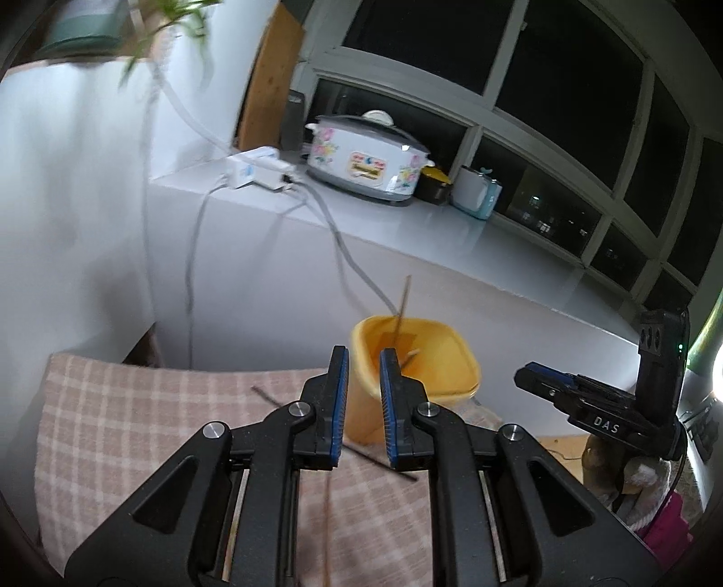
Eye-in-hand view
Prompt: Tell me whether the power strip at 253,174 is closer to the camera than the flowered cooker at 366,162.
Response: yes

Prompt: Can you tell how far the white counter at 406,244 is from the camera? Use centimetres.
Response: About 45.3 centimetres.

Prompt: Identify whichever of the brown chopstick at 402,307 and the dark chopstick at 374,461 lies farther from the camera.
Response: The brown chopstick.

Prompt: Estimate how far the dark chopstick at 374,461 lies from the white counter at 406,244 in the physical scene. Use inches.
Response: Around 13.1 inches, point to point.

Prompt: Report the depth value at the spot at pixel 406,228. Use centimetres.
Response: Its depth is about 51.2 centimetres.

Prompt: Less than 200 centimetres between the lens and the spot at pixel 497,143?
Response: yes

